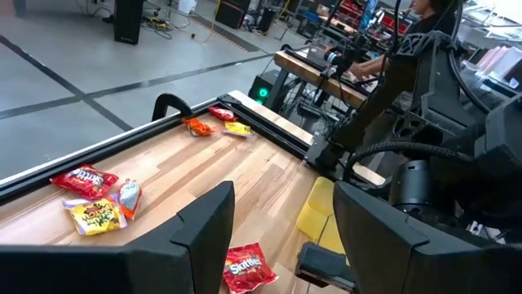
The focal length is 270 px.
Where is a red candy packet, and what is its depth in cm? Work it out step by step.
Position in the image: (90, 182)
Edge pixels: (78, 193), (90, 165)
Span in the image = sqrt((90 - 78)^2 + (193 - 165)^2) = 30 px
Actual span: about 5.1 cm
Depth = focal length * actual span / span in the image = 270 * 5.1 / 30 = 45.9 cm
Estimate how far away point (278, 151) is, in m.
0.754
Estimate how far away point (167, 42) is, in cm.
364.6
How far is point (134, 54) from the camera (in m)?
2.995
